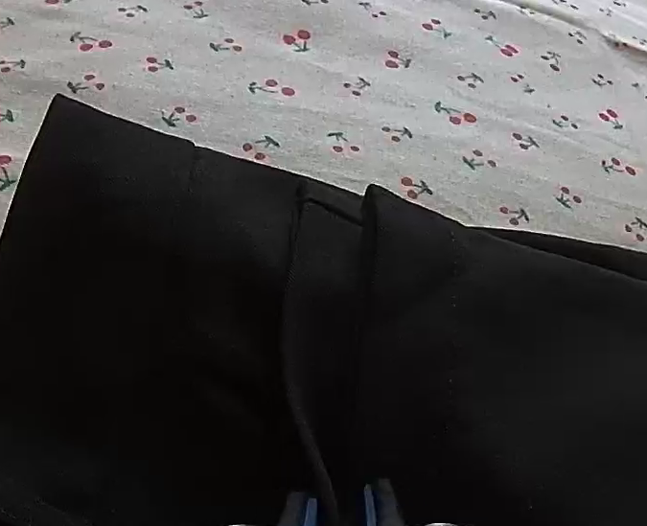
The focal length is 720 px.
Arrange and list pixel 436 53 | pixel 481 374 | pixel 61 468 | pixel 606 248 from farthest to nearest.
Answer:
pixel 436 53
pixel 606 248
pixel 481 374
pixel 61 468

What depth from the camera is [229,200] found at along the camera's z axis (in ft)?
0.597

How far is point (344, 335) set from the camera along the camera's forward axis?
171 mm

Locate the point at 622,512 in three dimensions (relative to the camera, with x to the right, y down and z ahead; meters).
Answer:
(0.072, 0.059, 0.154)

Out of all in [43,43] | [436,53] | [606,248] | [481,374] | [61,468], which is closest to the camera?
[61,468]

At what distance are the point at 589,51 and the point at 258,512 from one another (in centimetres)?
32.0

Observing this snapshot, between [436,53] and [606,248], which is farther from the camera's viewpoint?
[436,53]

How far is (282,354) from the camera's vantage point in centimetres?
16.6

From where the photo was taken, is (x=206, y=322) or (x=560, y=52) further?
(x=560, y=52)

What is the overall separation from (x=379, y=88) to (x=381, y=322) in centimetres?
15.0

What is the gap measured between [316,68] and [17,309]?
0.179m

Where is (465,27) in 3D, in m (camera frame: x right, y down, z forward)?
(0.071, -0.121, 0.346)

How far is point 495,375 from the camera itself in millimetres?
169

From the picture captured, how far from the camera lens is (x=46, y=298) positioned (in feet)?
0.514

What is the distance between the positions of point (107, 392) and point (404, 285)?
0.252 feet

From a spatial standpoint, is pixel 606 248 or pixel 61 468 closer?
pixel 61 468

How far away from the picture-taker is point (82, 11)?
285 mm

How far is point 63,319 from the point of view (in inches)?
6.16

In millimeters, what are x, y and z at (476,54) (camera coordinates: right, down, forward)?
(73, -102, 332)

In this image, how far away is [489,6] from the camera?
1.204 feet

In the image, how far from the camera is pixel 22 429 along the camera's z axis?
150 mm

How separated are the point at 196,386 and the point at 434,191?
5.18 inches

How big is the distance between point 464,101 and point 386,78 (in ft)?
0.115
